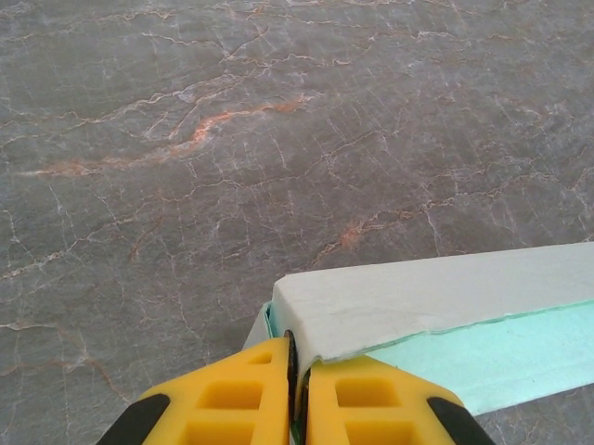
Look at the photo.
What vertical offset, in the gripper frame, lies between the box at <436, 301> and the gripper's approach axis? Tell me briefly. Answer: Just 0.9cm up.
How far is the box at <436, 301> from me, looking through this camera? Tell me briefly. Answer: I'd say 10.0cm.
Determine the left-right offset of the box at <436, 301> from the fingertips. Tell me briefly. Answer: Maybe 3.8cm to the right.
